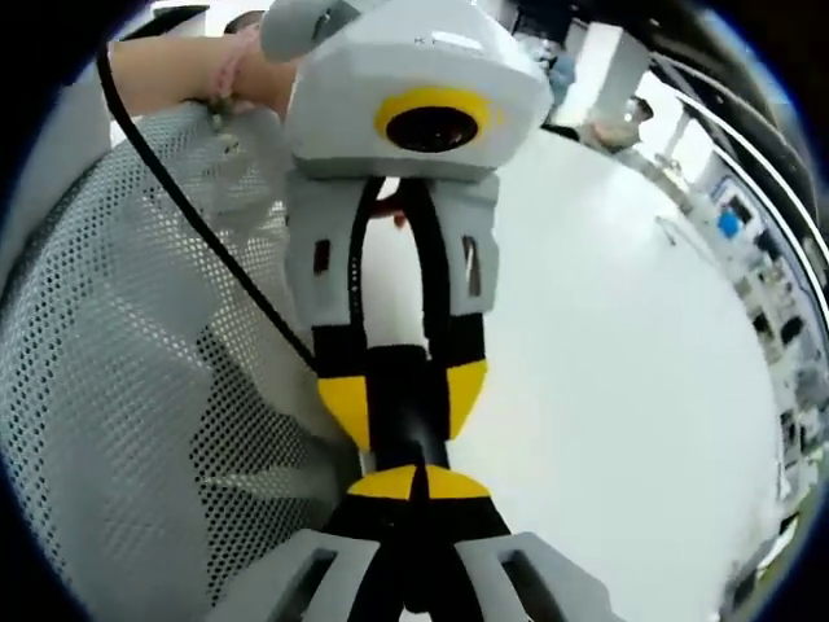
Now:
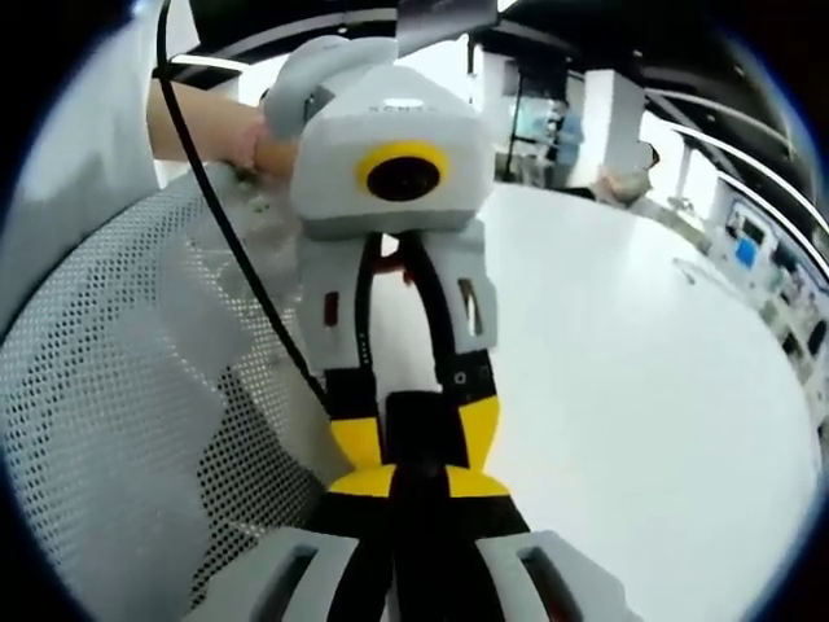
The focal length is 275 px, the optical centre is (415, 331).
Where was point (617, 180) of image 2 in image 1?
[606, 129]
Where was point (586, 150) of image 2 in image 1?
[575, 91]
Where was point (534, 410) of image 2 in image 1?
[516, 361]
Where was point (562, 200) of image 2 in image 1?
[546, 138]
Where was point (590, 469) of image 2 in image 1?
[565, 422]
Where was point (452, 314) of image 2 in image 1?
[452, 272]
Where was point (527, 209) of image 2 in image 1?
hidden
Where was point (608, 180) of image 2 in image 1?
[596, 127]
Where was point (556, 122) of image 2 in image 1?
[548, 61]
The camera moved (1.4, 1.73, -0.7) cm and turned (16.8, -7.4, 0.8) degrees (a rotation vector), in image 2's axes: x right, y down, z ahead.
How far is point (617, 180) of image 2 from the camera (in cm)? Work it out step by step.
Same point in image 1: (606, 129)
Lens distortion: too large to triangulate
Estimated depth: about 137.2 cm
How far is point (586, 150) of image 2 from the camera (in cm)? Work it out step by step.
Same point in image 1: (575, 91)
Lens distortion: too large to triangulate
Estimated depth: about 208.5 cm
